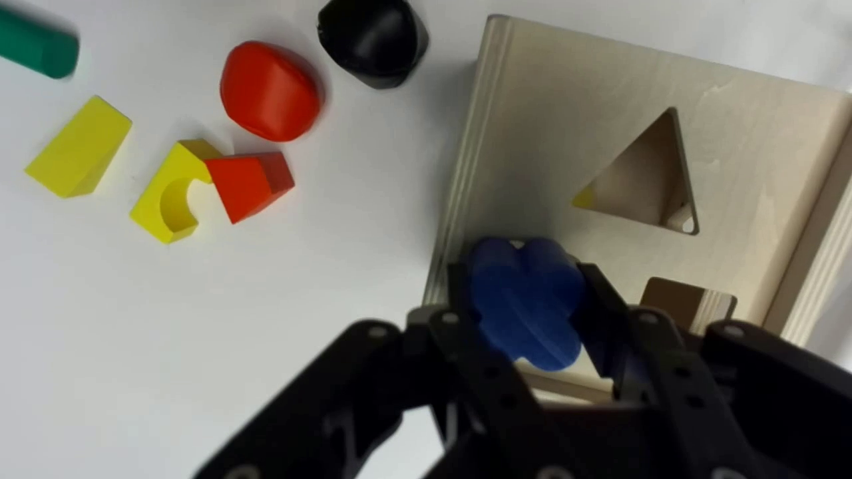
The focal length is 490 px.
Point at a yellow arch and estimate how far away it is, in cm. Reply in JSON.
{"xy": [159, 206], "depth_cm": 30.4}
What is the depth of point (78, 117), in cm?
31.6
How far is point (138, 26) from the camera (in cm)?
30.7
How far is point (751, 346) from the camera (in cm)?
11.2
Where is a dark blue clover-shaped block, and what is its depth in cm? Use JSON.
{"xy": [526, 300], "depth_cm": 15.3}
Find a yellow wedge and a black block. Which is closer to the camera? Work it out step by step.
Yellow wedge: at (78, 147), depth ≈ 31.5 cm
Black block: at (372, 40), depth ≈ 25.5 cm
Comparison: 25.5 < 31.5
Answer: black block
